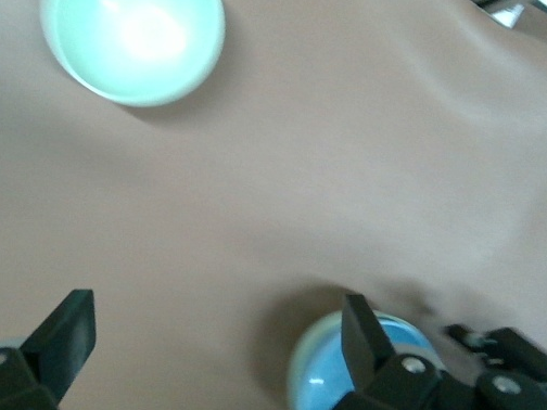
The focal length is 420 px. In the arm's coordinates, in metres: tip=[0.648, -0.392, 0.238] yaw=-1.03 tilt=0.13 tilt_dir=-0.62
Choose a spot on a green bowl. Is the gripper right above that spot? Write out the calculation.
Green bowl: pixel (135, 16)
Where the gripper would land: (204, 214)
Error right in the image ~ -0.058 m
Error up in the image ~ 0.182 m
Image right, in the arm's axes = (cos(yaw), sin(yaw)) = (cos(-1.03), sin(-1.03)) = (0.515, -0.857)
Image up, in the arm's axes = (-sin(yaw), cos(yaw)) = (0.857, 0.515)
Move = error right * image right + error up * image up = -0.058 * (0.515, -0.857) + 0.182 * (0.857, 0.515) = (0.126, 0.143) m
Target = tip + move = (0.648, -0.392) + (0.126, 0.143) = (0.774, -0.249) m
Length of the move = sqrt(0.126**2 + 0.143**2) = 0.191 m
Lined up (within 0.02 m)? 0.191 >= 0.02, so no
